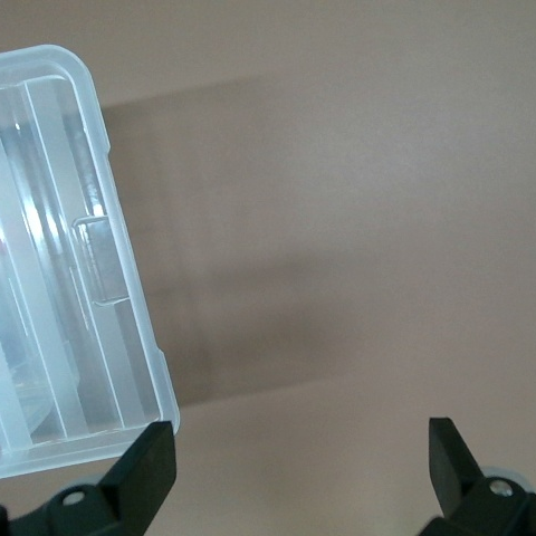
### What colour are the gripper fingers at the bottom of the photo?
Black

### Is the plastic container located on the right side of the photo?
No, it is on the left side.

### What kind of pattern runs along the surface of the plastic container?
Long parallel ridges or bands

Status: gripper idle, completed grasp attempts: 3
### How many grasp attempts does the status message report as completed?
The status message reports 3 completed grasp attempts.

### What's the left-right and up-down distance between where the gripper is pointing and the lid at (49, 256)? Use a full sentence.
Aiming the tool tip at the lid at (49, 256) without moving forward requires 290 millimetres left and 39 millimetres up.

